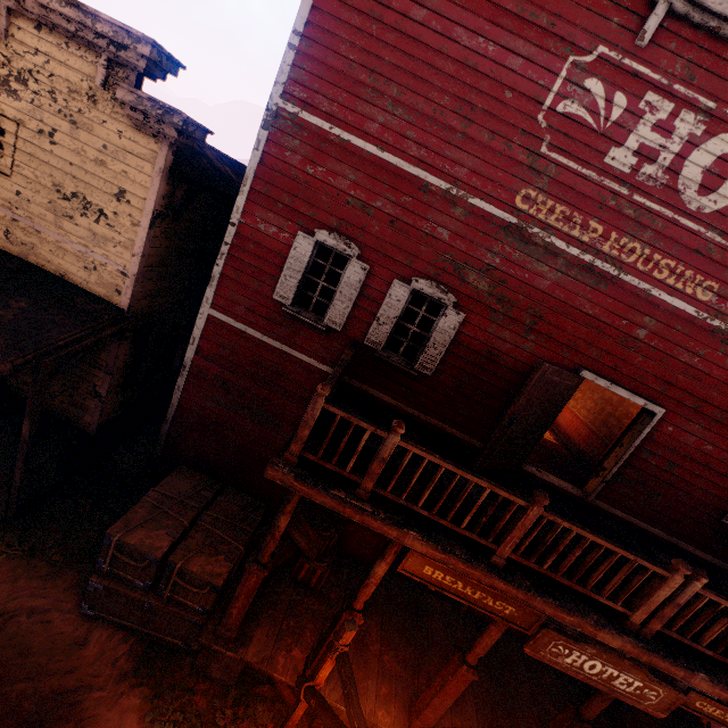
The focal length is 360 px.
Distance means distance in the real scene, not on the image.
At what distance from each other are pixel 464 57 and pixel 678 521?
31.5 feet

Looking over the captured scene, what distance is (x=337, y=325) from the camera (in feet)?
23.6

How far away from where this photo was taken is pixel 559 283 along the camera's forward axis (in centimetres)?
652

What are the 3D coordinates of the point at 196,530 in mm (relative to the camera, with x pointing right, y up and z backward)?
(-3061, -3040, -6641)

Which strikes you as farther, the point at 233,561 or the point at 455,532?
the point at 233,561

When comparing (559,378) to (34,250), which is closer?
(559,378)

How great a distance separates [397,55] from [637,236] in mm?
4985

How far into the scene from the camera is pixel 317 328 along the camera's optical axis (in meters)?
7.29

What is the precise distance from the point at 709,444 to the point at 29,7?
1435 centimetres

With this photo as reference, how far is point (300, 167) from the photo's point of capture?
256 inches

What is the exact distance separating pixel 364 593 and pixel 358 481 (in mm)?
2228

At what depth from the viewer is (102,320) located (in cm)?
709

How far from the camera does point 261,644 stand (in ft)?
20.4

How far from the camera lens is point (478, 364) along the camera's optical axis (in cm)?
709

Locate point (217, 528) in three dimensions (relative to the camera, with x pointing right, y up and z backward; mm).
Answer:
(-2762, -3106, -6879)

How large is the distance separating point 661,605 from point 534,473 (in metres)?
3.15

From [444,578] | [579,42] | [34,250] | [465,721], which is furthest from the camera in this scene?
[34,250]

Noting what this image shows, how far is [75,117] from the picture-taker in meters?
6.66

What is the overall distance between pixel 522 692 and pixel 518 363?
6.87m

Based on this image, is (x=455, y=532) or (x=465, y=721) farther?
(x=465, y=721)

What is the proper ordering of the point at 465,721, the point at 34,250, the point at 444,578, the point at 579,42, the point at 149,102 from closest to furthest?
1. the point at 444,578
2. the point at 579,42
3. the point at 149,102
4. the point at 465,721
5. the point at 34,250

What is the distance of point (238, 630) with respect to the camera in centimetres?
607

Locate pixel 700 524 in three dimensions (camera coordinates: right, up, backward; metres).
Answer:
(6.88, -3.29, -7.45)
